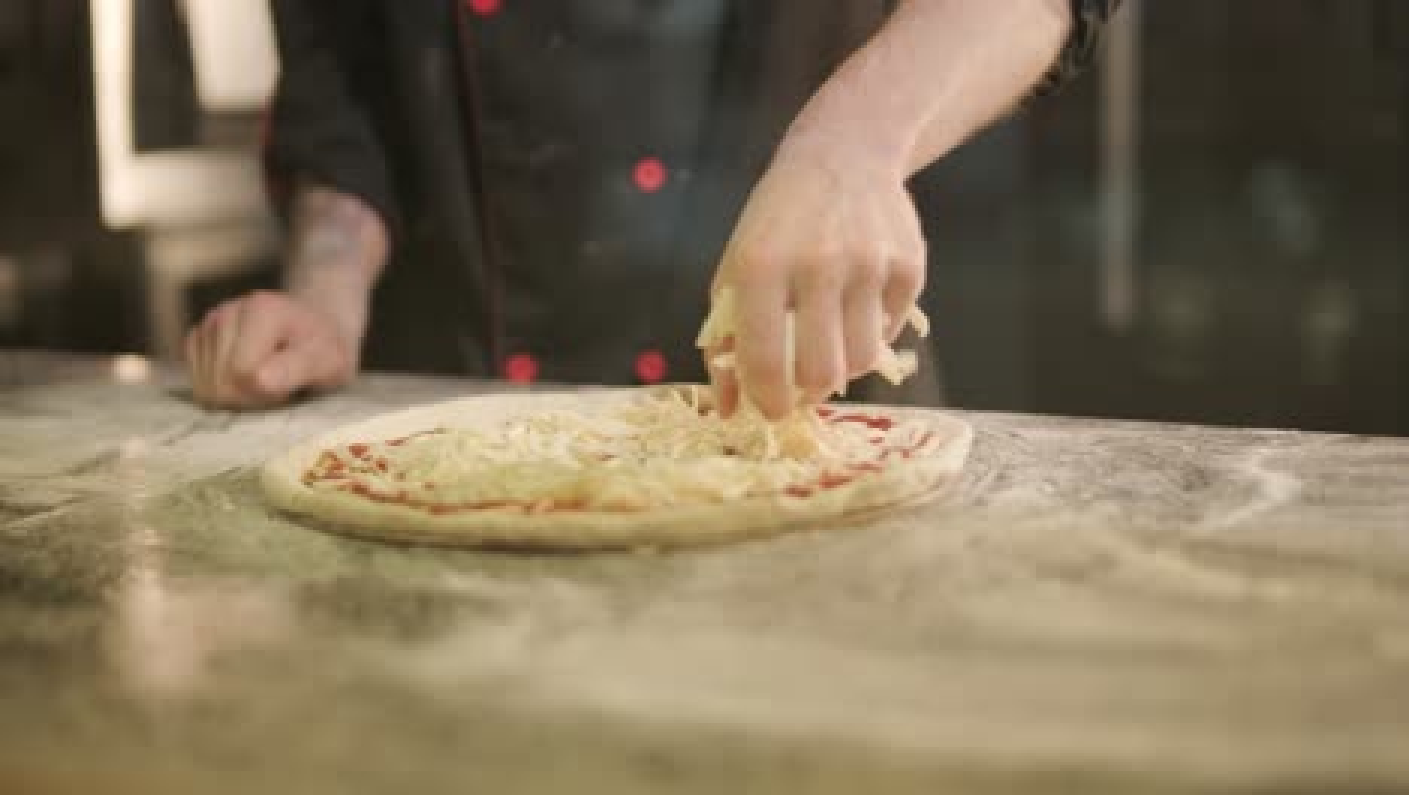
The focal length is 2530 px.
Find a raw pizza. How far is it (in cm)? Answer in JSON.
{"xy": [612, 471], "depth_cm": 112.6}
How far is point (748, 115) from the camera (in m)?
1.543
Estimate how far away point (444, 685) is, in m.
0.916
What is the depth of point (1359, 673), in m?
0.908
